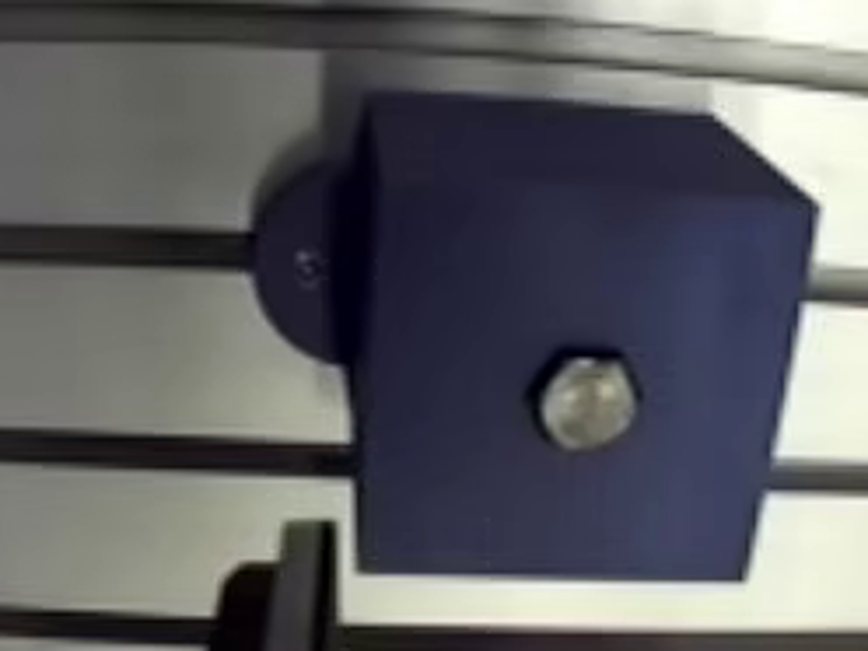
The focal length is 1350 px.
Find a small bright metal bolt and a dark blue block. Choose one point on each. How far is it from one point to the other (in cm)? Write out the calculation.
Small bright metal bolt: pixel (586, 390), depth ≈ 22.8 cm
Dark blue block: pixel (586, 229), depth ≈ 21.9 cm
Offset in the image plane ≈ 2.6 cm
Depth offset = 22.8 − 21.9 = 0.9 cm
Total distance = √(offset in the image plane² + depth offset²) = √(2.6² + 0.9²) = 2.8 cm
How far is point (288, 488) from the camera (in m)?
0.32
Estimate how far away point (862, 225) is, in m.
0.29
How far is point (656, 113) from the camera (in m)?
0.28
